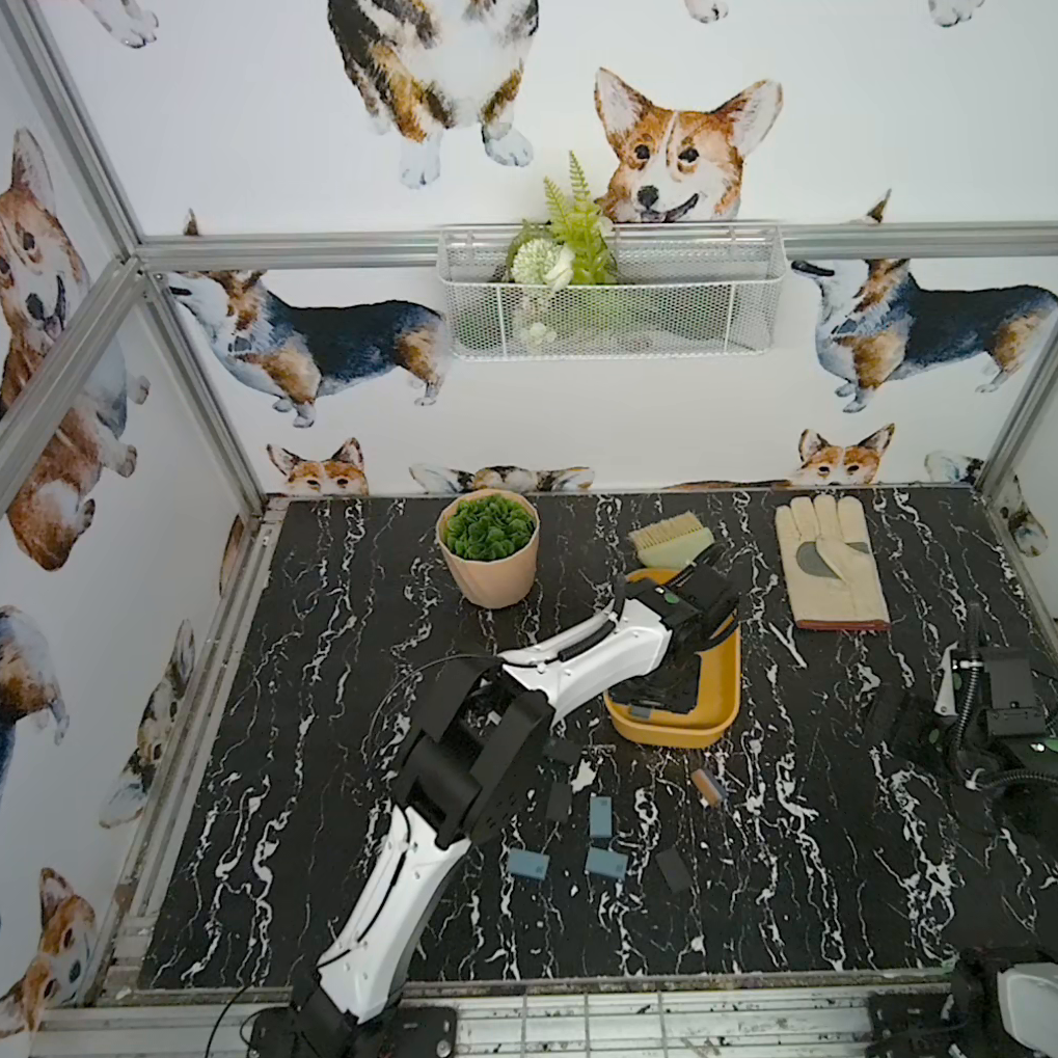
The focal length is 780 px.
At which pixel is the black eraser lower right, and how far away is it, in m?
(671, 867), 0.864 m
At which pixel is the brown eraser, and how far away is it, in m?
(704, 784), 0.923 m
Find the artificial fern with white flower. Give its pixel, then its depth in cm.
(575, 246), 83.4 cm
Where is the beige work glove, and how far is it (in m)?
(826, 540), 1.160 m
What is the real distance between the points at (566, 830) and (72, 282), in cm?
81.8
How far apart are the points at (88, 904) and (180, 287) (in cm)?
74.1
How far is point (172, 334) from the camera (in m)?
1.010
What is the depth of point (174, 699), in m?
1.041
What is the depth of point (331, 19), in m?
0.781
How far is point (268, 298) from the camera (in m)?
1.010
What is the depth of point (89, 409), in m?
0.862
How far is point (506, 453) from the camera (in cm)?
122.6
